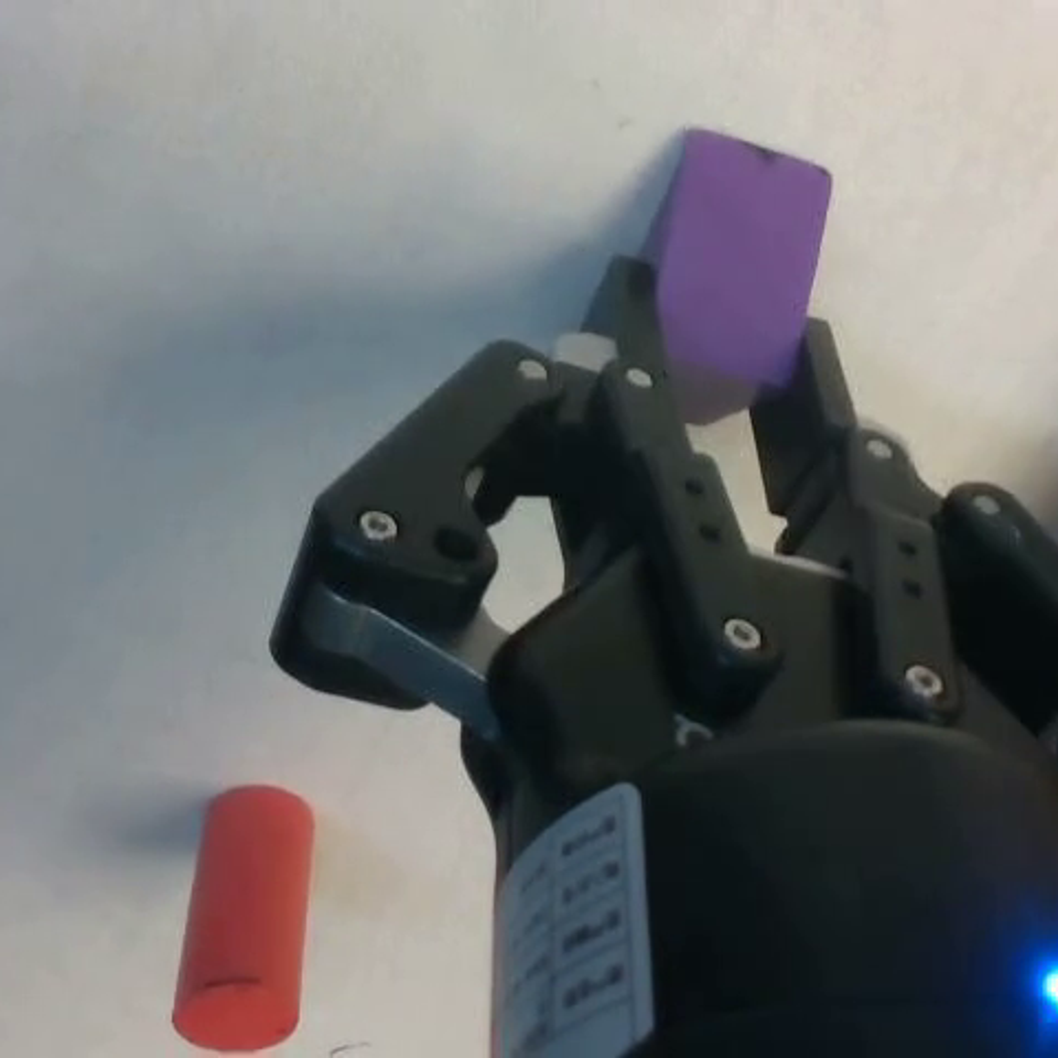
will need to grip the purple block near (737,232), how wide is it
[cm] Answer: Approx. 2.9 cm
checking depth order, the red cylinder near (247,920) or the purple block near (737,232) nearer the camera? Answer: The purple block
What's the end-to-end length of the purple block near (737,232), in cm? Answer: Approx. 5.4 cm
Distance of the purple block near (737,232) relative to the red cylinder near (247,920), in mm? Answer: Approx. 194 mm
